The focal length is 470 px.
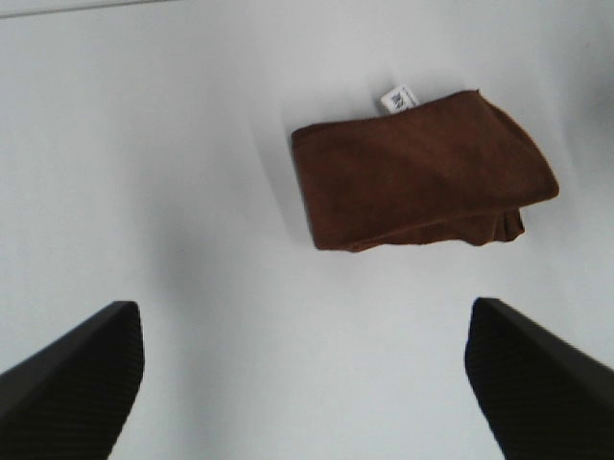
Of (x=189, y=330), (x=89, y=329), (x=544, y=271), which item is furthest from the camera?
(x=544, y=271)

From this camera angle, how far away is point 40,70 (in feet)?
1.08

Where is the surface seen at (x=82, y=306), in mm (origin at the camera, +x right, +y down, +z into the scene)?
(-151, 66, 322)

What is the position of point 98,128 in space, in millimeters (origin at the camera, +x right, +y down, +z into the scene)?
(-145, -56, 334)

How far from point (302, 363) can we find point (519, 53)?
321mm

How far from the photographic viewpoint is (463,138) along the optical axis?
1.244ft

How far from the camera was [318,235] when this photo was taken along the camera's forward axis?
0.36m

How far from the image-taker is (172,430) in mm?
329

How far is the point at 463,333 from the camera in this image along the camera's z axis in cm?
38.2

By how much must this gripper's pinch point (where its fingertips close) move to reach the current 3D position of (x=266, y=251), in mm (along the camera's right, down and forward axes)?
(-29, 0, 232)

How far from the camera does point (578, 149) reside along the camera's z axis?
42.2 cm

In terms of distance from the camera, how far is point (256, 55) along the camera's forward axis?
1.194 feet

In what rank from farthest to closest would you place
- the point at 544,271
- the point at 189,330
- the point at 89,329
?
the point at 544,271
the point at 189,330
the point at 89,329

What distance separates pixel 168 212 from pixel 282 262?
0.09m

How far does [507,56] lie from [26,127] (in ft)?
1.26

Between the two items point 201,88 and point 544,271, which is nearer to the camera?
point 201,88

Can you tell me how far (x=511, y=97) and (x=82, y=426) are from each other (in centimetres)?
41.3

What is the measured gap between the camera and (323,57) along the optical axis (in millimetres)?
376

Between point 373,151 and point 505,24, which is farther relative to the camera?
point 505,24

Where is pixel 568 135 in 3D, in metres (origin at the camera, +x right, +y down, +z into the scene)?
(0.232, -0.065, 0.421)

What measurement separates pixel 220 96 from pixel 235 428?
241mm

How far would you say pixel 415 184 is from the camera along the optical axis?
366mm

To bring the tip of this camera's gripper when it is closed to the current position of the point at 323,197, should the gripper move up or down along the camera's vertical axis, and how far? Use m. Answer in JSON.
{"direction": "up", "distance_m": 0.040}

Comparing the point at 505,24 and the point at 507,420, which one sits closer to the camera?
the point at 507,420

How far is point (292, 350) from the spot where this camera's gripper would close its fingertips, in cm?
24.1

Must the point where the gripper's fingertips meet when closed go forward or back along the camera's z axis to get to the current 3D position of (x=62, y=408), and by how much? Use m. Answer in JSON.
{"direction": "back", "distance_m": 0.038}

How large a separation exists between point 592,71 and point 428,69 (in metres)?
0.16
